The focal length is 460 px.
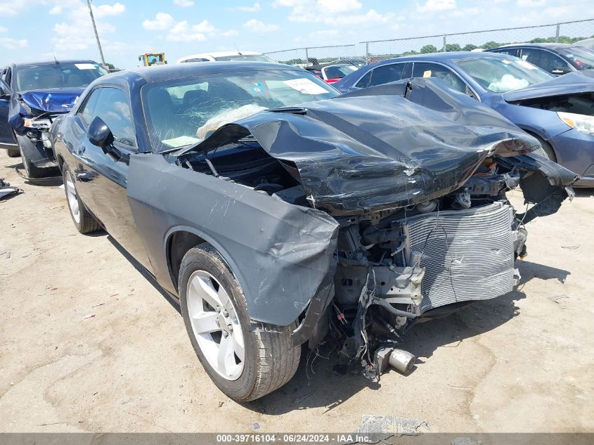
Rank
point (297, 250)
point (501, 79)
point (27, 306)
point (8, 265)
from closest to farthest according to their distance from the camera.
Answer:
point (297, 250), point (27, 306), point (8, 265), point (501, 79)

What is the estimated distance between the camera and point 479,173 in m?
2.92

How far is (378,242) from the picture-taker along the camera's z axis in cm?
245

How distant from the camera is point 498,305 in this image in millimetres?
3307

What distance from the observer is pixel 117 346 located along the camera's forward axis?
10.6ft

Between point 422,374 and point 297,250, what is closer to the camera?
point 297,250

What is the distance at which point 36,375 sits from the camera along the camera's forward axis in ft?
9.89

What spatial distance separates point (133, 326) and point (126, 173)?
1.16 m

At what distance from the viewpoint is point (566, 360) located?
8.85 ft

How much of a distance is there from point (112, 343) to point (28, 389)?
1.89 ft

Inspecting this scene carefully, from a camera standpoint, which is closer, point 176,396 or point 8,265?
point 176,396

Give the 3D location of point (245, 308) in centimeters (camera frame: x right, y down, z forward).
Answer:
(-24, 40, 217)

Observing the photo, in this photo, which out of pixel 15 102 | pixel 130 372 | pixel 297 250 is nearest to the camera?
pixel 297 250

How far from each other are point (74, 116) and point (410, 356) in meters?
4.15

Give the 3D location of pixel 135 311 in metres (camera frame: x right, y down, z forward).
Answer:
(-1.29, 0.71, 3.69)

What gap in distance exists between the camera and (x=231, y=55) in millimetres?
12625

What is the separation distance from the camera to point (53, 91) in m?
7.90

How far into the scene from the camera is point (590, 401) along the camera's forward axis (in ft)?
7.81

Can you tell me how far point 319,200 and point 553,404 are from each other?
5.29ft

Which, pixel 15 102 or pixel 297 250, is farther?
pixel 15 102

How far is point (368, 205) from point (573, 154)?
13.6ft

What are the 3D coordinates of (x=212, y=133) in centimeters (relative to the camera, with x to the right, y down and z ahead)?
(-48, -51, 263)

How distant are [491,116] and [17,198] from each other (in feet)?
23.9
